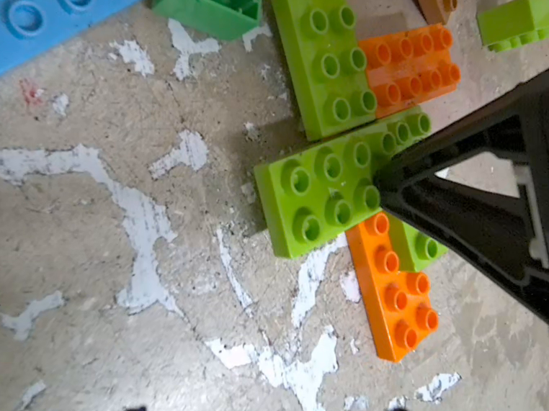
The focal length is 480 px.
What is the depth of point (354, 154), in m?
0.181
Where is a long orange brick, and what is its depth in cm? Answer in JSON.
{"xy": [413, 74], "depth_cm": 21.9}
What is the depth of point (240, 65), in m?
0.186
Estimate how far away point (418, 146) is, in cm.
16.6
